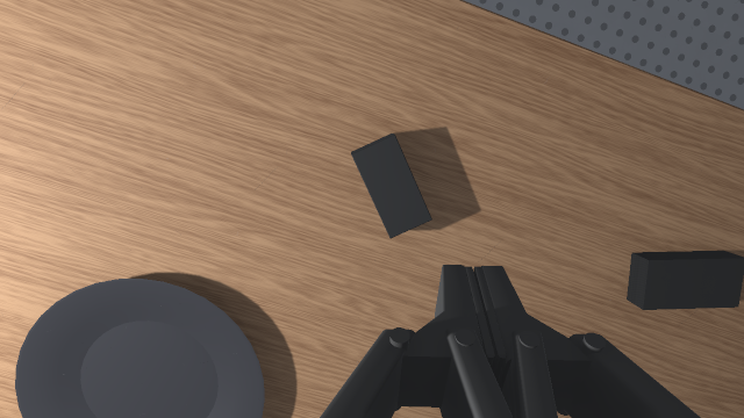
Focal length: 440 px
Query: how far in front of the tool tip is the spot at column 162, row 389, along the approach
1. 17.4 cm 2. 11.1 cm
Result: 1
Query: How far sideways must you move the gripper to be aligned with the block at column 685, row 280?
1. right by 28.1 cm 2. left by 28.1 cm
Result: 1
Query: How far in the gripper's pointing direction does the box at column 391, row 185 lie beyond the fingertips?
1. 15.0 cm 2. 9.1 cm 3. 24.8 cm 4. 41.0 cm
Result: 3
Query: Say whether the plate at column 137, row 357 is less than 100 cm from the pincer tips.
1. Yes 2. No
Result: 1
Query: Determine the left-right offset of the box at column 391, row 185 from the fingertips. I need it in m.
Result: left by 0.014 m
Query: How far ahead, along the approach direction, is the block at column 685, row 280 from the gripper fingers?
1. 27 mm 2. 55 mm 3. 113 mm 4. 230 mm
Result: 4
